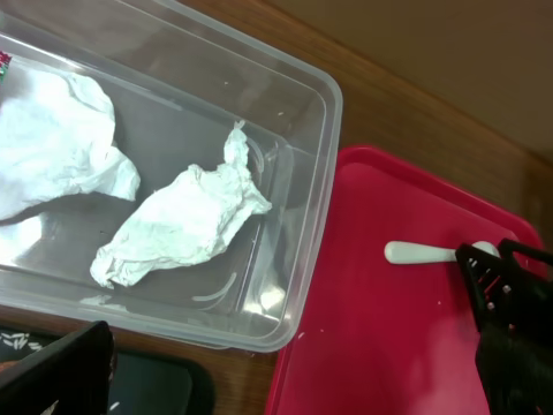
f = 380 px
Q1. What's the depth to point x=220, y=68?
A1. 0.274 metres.

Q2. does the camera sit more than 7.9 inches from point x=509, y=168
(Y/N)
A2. Y.

